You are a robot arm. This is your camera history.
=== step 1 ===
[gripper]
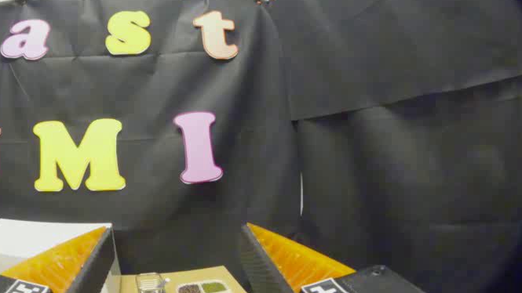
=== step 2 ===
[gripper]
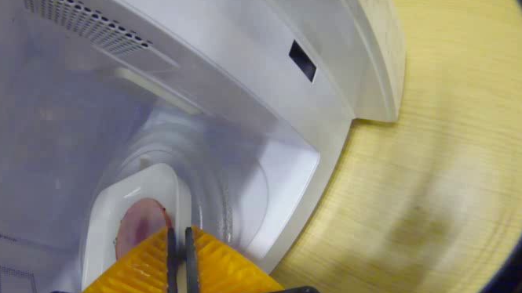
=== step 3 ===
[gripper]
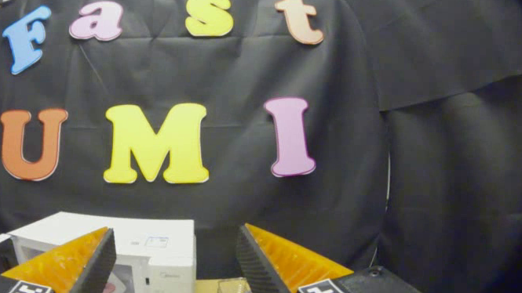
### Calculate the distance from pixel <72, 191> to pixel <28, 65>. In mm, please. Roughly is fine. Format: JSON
{"value_mm": 638}

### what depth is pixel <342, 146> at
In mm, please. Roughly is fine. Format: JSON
{"value_mm": 971}

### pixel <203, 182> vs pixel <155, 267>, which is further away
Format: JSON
{"value": "pixel <203, 182>"}

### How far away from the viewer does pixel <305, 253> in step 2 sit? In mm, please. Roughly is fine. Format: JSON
{"value_mm": 174}

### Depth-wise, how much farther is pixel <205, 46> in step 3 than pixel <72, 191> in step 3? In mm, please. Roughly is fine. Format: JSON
{"value_mm": 173}

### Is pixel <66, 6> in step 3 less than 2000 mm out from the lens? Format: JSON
{"value": true}

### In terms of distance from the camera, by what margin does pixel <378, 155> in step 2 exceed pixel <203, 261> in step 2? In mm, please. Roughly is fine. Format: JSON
{"value_mm": 78}

